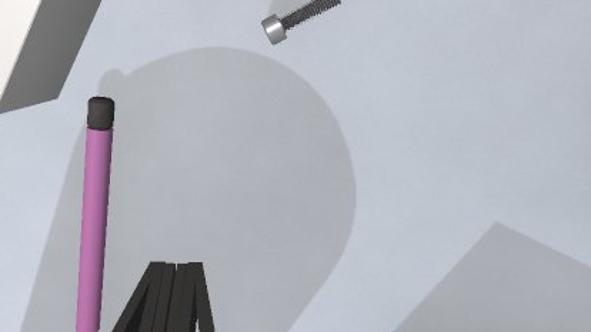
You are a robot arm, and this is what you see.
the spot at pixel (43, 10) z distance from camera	112 mm
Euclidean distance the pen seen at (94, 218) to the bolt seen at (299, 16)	88 mm
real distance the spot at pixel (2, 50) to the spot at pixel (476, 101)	129 mm
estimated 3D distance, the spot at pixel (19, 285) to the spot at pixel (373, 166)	129 mm
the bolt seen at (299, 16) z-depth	137 mm
